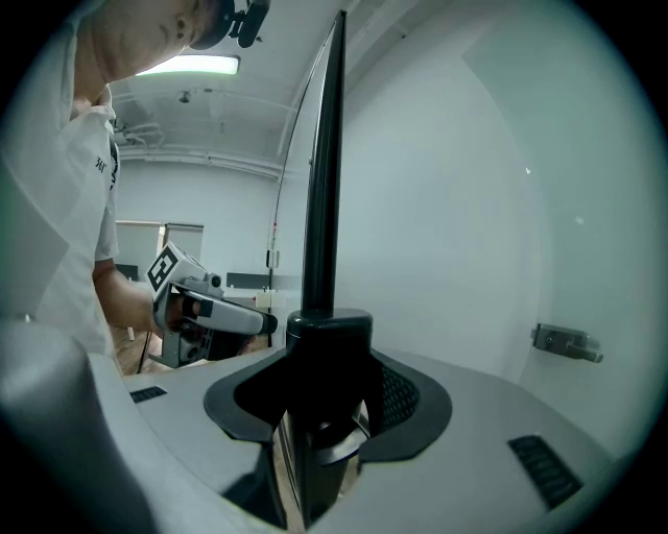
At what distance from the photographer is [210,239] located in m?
2.11

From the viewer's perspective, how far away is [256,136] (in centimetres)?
214.2

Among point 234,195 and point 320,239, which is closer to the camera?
point 320,239

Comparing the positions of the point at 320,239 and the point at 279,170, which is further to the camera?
the point at 279,170

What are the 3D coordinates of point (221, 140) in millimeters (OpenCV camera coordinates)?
(-1853, -2101, 1879)

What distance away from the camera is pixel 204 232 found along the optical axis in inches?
80.93

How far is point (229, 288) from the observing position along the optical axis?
2.17m

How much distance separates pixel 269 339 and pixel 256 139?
121.82 inches

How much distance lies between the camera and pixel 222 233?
220.5 centimetres

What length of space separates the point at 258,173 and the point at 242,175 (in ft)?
0.91

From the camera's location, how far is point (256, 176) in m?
2.43

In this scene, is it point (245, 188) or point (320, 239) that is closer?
point (320, 239)

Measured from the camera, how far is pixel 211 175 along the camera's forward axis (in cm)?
204.9

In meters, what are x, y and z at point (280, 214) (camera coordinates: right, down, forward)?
(-0.372, -0.366, 1.052)

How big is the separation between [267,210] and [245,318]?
2.81 m

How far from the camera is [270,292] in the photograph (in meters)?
1.10

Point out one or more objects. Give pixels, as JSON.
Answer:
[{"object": "metal clip", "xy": [564, 339]}]

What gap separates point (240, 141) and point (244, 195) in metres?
0.97
